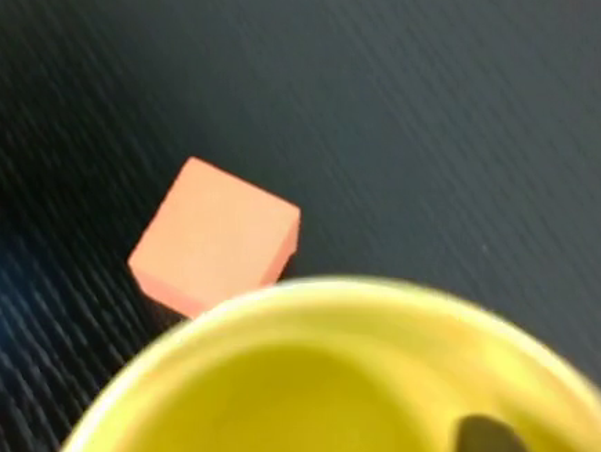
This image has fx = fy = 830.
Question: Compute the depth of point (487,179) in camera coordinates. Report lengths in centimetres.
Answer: 27.5 centimetres

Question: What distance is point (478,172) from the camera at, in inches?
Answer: 10.9 inches

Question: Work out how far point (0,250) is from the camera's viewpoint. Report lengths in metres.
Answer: 0.257 metres

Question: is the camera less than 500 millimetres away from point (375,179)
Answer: Yes

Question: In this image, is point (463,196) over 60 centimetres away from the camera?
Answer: No

